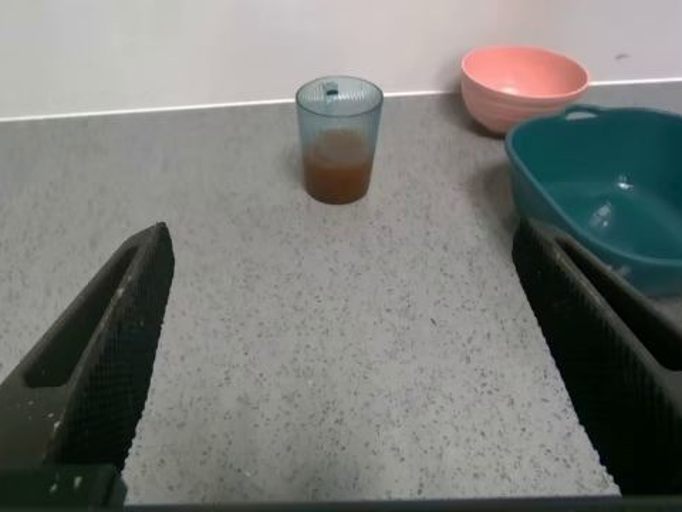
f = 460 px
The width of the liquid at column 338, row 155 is 0.068 metres.
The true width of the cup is 0.072 metres.
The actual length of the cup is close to 0.131 metres.
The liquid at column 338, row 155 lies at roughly 0.442 metres from the camera.
